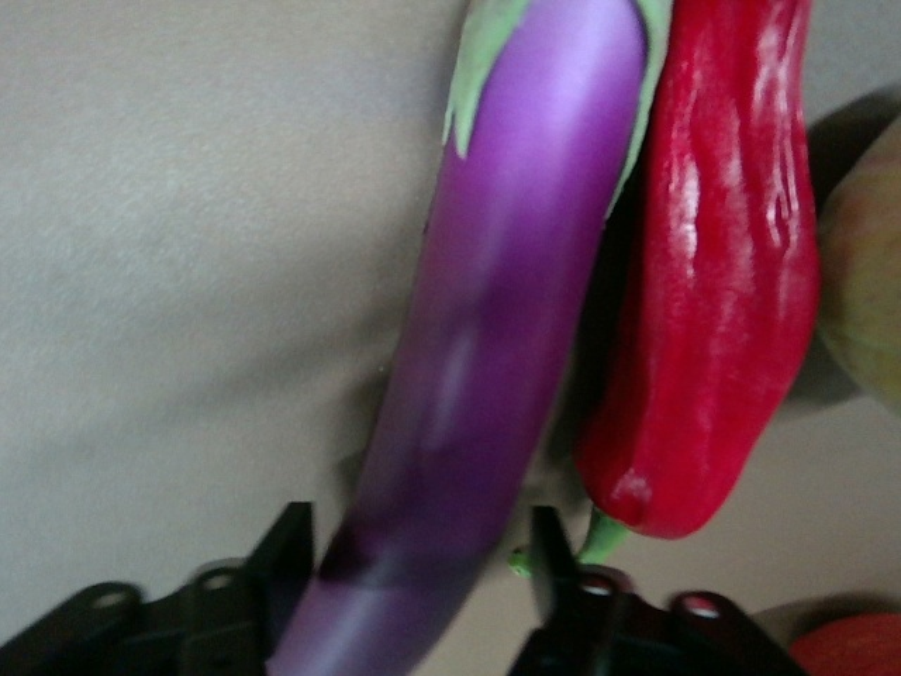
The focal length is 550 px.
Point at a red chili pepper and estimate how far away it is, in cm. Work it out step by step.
Pixel: (720, 280)
Edges: (640, 248), (818, 288)
Apparent size = √((818 - 640)² + (288 - 248)²) = 182 px
True size ≈ 3.4 cm
Depth = focal length × true size / apparent size = 550 × 3.4 / 182 = 10.3 cm
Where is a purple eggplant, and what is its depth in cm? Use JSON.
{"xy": [493, 352], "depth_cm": 10.7}
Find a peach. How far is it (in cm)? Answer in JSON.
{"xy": [866, 296], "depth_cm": 10.3}
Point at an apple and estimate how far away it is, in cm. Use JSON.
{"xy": [845, 648], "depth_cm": 16.9}
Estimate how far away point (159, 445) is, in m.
0.160
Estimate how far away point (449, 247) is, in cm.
10.4
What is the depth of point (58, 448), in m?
0.160
